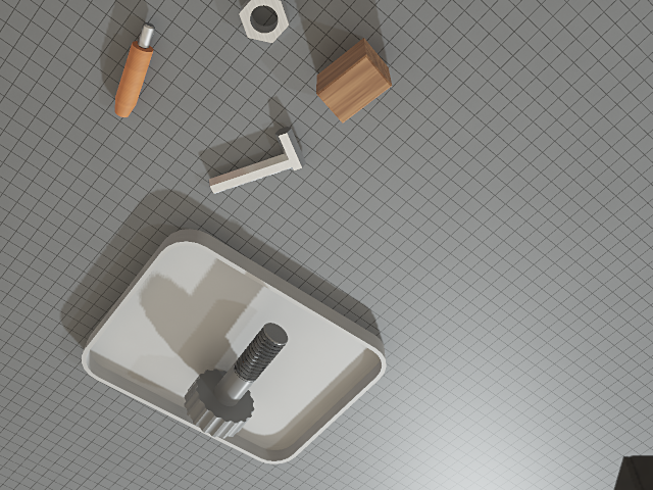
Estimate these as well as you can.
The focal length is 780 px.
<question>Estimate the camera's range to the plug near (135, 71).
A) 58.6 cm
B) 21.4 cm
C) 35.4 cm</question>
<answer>C)</answer>
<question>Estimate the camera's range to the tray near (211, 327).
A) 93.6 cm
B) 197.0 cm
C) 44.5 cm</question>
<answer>C)</answer>
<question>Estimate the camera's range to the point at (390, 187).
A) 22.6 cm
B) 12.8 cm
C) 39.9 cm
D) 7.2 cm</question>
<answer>C)</answer>
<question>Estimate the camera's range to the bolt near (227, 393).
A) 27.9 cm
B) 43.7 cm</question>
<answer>B)</answer>
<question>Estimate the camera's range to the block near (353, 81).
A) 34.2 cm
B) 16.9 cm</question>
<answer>A)</answer>
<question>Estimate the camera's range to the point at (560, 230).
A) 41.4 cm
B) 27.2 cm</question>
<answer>A)</answer>
